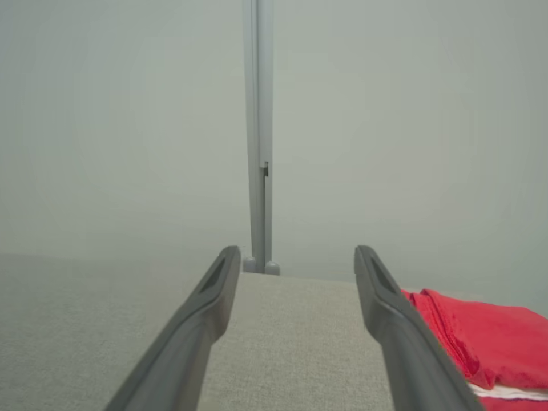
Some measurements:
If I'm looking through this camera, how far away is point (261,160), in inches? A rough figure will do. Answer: About 28 inches from the camera.
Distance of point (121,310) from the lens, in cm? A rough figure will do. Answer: It's about 35 centimeters away.
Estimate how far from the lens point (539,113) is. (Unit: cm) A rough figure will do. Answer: Looks like 54 centimeters.
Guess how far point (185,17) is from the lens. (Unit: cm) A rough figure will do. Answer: Depth: 65 centimeters.
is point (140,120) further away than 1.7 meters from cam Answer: No
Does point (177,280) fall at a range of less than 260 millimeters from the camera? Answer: No
